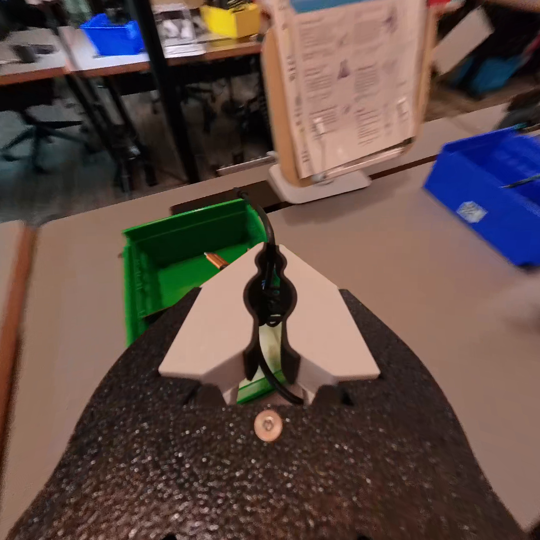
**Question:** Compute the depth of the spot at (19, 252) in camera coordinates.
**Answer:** Around 43.4 centimetres.

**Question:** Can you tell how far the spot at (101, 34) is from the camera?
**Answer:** Around 109.1 centimetres.

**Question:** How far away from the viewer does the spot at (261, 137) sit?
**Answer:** Around 205.9 centimetres.

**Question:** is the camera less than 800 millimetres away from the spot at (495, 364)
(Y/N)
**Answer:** Y.

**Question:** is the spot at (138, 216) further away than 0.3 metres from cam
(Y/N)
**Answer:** Y.

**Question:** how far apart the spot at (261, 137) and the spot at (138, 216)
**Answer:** Around 189.4 centimetres.

